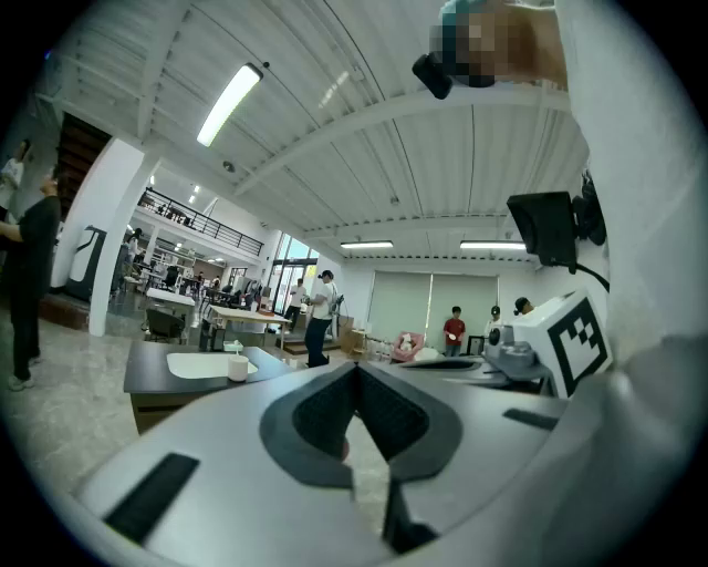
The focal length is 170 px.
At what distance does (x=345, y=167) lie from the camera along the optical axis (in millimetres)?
1408

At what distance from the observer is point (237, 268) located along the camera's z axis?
14.022 feet

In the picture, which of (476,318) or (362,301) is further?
(362,301)

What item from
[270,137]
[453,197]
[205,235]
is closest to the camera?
[270,137]

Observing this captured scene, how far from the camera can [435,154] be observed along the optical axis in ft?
3.50

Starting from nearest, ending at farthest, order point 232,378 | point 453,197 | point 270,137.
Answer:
point 232,378
point 270,137
point 453,197

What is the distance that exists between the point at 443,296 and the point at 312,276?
116.50 inches

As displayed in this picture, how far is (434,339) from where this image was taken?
2.96m

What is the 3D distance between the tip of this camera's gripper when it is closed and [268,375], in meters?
0.62

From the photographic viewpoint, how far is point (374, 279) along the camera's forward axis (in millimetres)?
3734

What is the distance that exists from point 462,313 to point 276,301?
4.46 meters

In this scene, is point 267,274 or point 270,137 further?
point 267,274

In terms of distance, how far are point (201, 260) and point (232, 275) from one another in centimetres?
97.2

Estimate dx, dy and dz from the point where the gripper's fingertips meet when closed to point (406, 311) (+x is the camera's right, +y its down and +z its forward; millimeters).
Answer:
(1050, 507, 3207)

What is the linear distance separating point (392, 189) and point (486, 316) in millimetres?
2789

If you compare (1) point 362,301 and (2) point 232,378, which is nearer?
(2) point 232,378

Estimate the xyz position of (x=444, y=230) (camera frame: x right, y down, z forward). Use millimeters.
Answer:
(1098, -661, 1864)

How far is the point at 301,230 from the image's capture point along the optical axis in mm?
2873

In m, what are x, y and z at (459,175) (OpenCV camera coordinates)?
(0.935, -0.975, 1.192)

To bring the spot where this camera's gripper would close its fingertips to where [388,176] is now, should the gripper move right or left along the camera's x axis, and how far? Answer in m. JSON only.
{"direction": "right", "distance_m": 0.318}

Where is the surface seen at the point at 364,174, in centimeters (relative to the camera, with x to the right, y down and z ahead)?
(9.3, -107.3, 145.4)

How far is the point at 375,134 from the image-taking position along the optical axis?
3.327 feet

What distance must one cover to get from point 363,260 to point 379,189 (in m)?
2.28

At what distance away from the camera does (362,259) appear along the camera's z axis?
3887mm

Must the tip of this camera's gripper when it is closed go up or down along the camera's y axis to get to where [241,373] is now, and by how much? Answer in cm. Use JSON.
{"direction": "down", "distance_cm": 23.6}

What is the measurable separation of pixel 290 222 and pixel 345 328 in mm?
2414

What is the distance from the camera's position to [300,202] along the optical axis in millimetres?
2067
